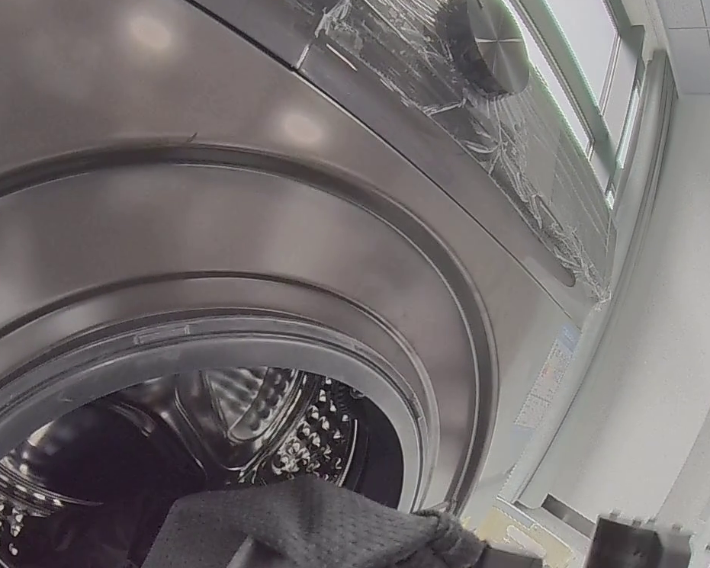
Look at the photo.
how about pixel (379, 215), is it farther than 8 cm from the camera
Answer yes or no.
yes
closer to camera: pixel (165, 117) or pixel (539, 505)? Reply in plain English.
The nearer one is pixel (165, 117).
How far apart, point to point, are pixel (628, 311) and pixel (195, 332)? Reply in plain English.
I'd say 244.6 cm.
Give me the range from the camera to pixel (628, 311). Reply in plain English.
I'd estimate 200.3 cm.
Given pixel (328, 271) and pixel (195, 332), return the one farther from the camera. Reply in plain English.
Pixel (328, 271) is further.
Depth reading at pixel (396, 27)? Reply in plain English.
I'd say 15.0 cm.
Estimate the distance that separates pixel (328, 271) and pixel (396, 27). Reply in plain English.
Just about 11.3 cm.
